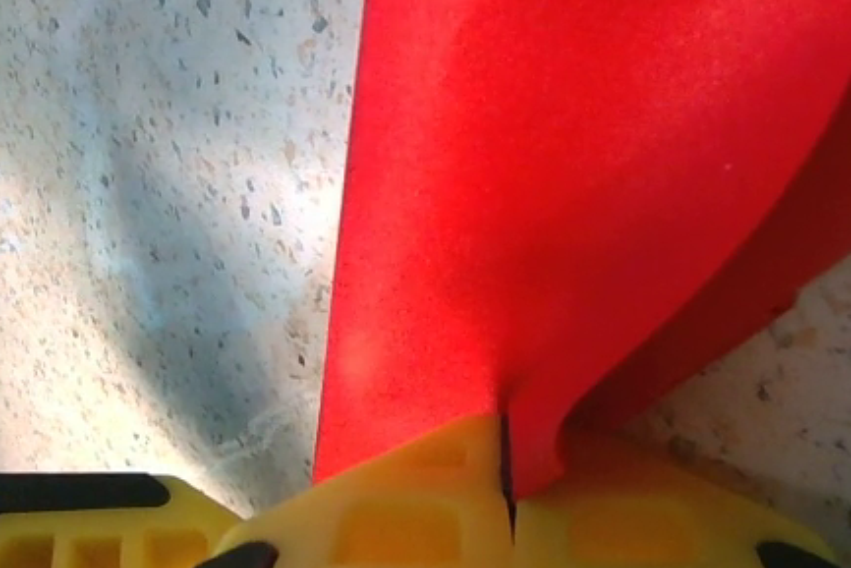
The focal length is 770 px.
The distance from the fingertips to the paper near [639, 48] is 5.3cm.
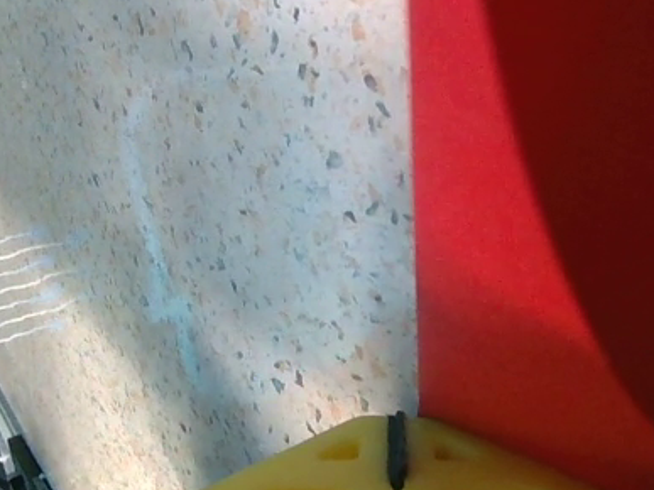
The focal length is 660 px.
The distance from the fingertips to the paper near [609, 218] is 5.0cm.
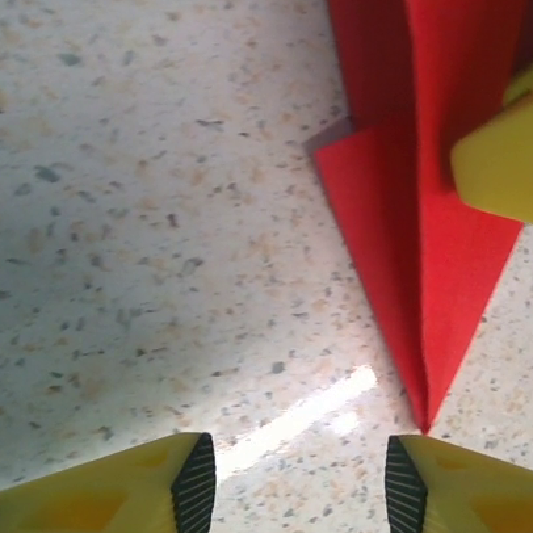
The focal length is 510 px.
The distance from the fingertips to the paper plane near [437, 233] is 7.1cm.
